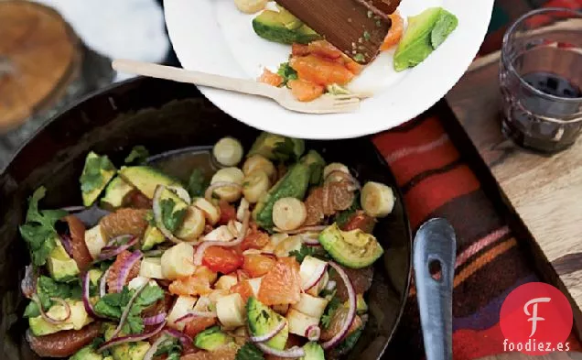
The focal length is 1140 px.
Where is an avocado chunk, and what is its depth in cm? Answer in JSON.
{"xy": [281, 28], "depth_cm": 78.8}
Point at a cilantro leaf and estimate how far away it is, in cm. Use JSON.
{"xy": [40, 228], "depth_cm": 82.3}
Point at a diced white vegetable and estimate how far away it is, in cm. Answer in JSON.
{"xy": [177, 261], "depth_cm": 78.4}
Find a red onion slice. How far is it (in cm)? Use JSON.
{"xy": [350, 310], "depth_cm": 77.2}
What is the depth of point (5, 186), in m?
0.81
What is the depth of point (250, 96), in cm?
76.9
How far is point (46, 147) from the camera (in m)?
0.83
